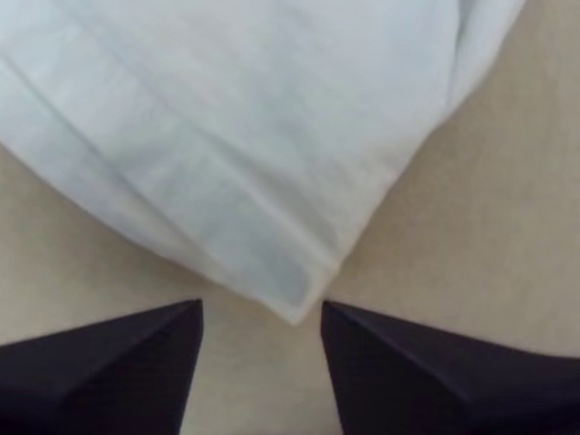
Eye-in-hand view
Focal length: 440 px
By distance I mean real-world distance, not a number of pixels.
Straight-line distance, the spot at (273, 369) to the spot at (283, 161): 7.2 cm.
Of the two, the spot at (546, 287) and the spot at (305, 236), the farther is the spot at (546, 287).
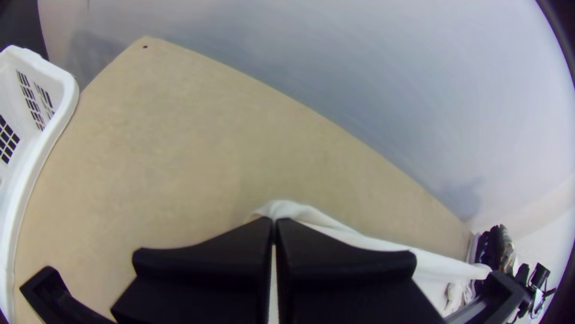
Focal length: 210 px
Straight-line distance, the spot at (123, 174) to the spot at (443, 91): 51.8 cm.
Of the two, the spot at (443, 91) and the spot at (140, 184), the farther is the spot at (443, 91).
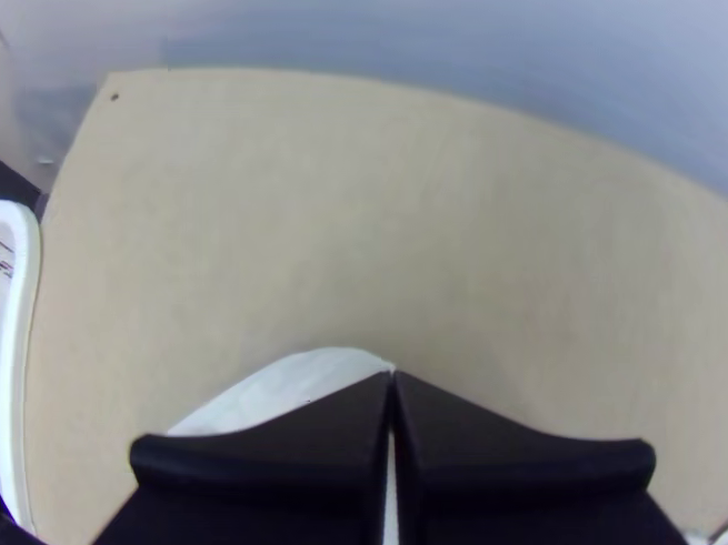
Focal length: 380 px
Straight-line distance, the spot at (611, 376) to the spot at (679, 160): 38.4 cm.
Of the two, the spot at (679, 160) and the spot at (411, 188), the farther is the spot at (679, 160).
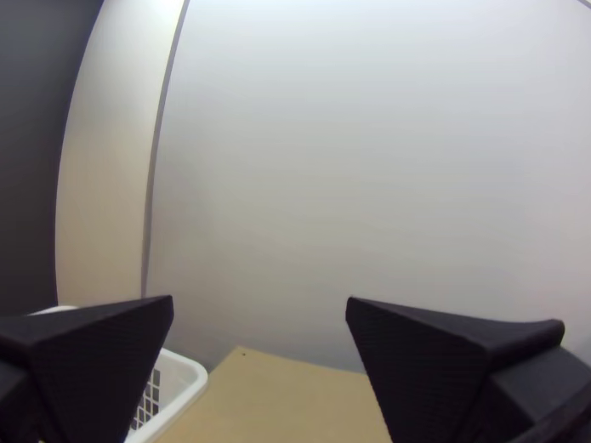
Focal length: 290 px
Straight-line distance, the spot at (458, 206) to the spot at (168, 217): 72.5 cm.
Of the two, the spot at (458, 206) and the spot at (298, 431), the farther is the spot at (458, 206).
